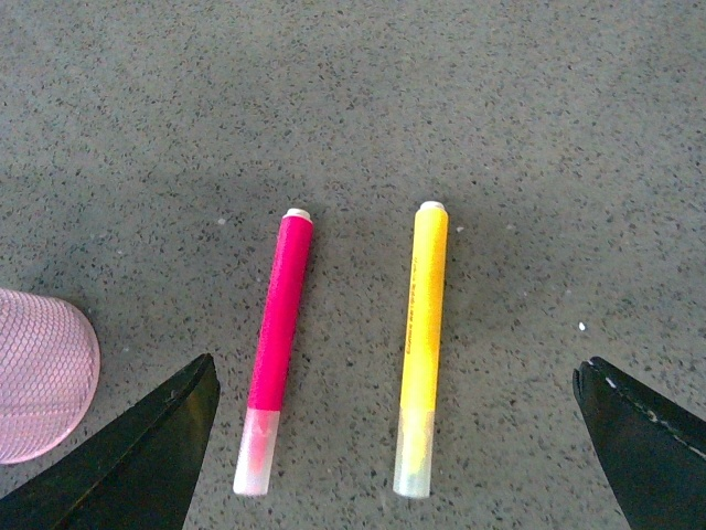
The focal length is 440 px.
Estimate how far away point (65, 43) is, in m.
0.283
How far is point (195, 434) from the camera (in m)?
0.090
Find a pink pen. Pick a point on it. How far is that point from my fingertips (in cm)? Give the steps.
Where the fingertips would meet: at (388, 369), depth ≈ 10.0 cm
Pink pen: at (270, 369), depth ≈ 19.7 cm
Forward = object depth - fingertip depth = 19.7 - 10.0 = 9.7 cm
Right of the fingertips ≈ -4.5 cm
Down from the fingertips ≈ 2.2 cm
Distance = √(forward² + right² + down²) = √(9.7² + (-4.5)² + 2.2²) = 10.9 cm
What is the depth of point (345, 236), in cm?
22.2
